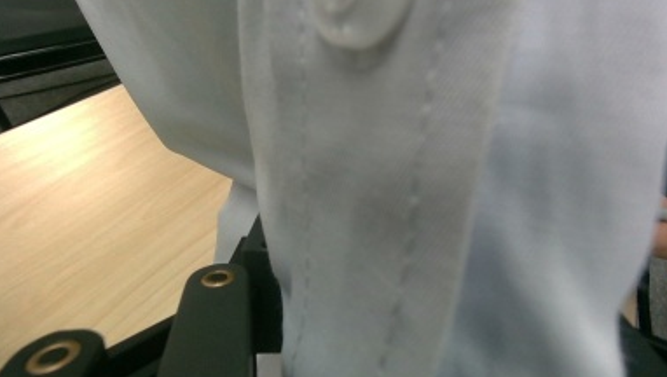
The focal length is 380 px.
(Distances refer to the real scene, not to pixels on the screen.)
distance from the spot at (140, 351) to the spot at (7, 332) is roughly 274 mm
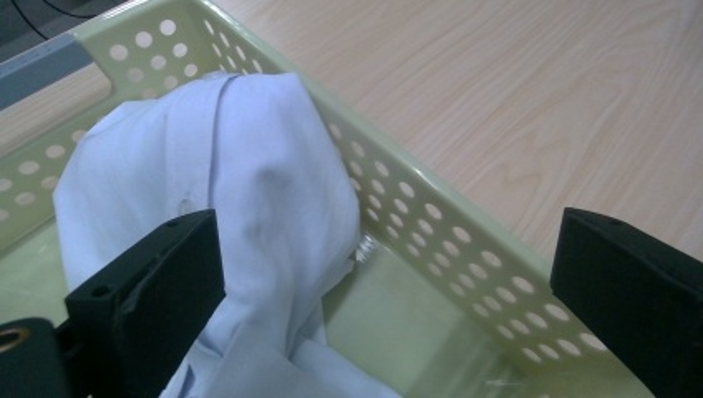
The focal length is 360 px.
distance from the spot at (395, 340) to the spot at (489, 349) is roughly 51 mm
